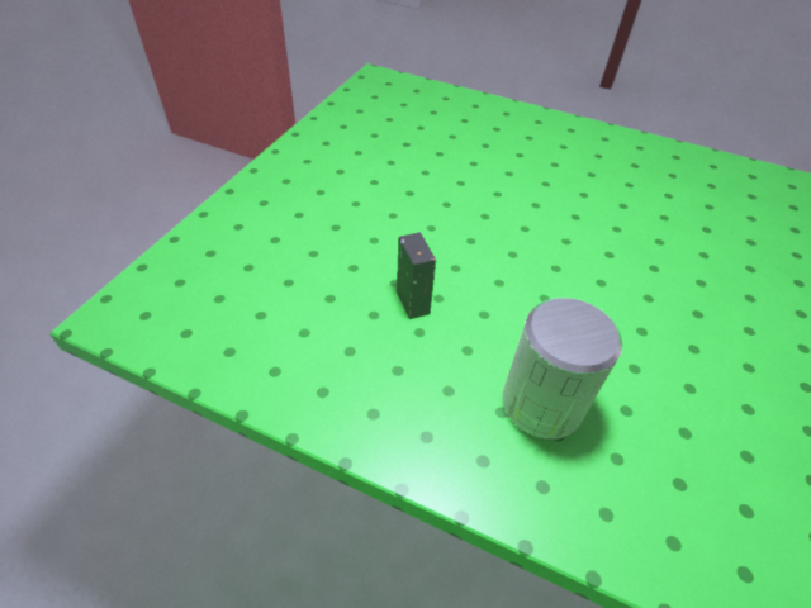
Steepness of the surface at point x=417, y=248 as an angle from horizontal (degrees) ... 0
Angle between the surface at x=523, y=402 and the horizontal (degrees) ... 90
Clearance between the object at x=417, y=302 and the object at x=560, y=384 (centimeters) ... 10.7
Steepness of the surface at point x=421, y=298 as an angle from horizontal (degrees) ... 90
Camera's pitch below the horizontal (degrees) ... 48
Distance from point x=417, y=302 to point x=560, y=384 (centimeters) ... 18.0
